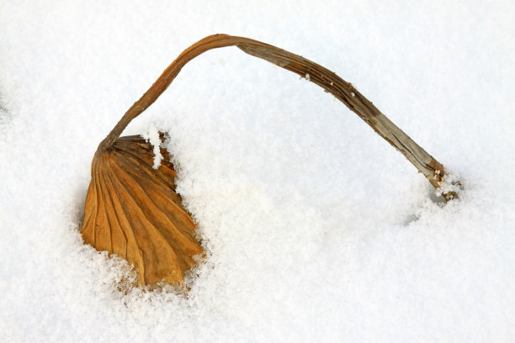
Between the brown dried plant at pixel column 151, row 196 and the curved stem at pixel column 299, row 70, the distance is 9.3 cm.
The physical width of the curved stem at pixel column 299, row 70 comes out to 0.8 cm.
